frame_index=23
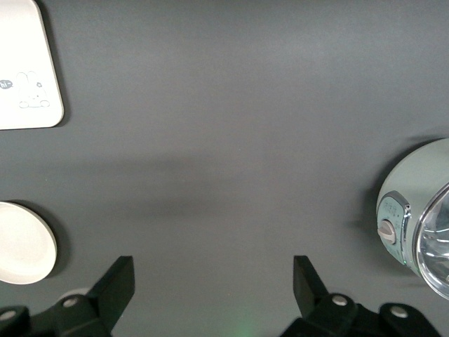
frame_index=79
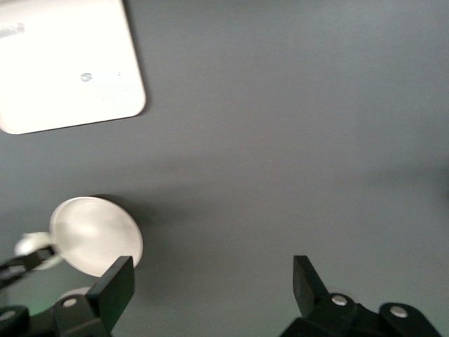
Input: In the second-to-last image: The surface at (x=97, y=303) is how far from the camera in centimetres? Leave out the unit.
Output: 11.5
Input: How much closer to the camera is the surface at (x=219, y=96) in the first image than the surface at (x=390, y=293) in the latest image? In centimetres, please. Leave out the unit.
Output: 10.1
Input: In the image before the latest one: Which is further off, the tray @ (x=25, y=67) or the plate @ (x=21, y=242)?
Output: plate
